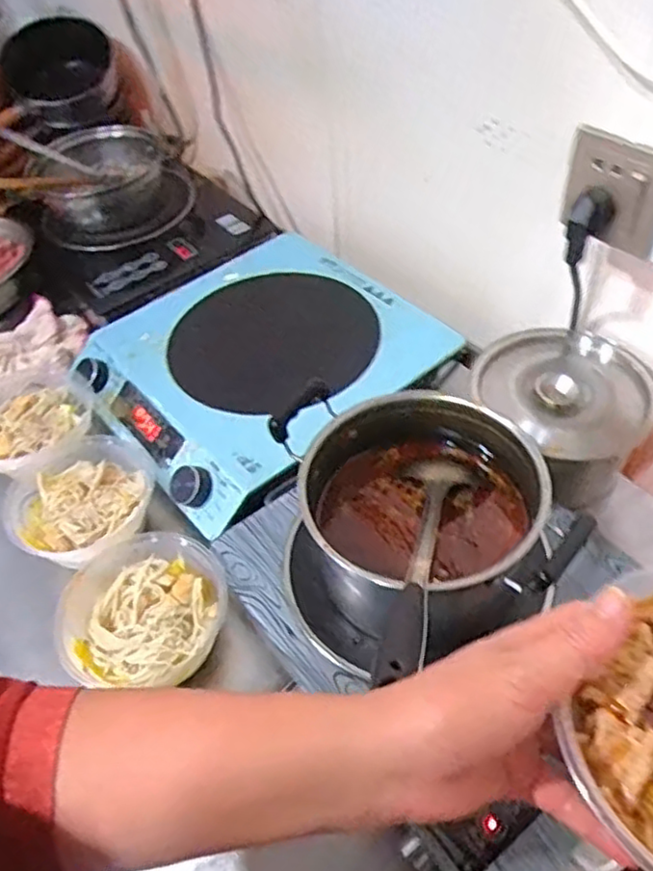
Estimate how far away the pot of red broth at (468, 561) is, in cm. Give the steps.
Endpoints: (287, 588), (547, 464)
True size ≈ 23.1 cm
Size in pixels = √((547 - 287)² + (588 - 464)²) = 288 px
Focal length ≈ 680 px
Depth = focal length · true size / size in pixels = 680 · 23.1 / 288 = 54.5 cm
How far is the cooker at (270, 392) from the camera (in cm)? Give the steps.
Endpoints: (171, 501), (424, 310)
True size ≈ 37.7 cm
Size in pixels = √((424 - 171)² + (501 - 310)²) = 317 px
Depth = focal length · true size / size in pixels = 680 · 37.7 / 317 = 80.9 cm
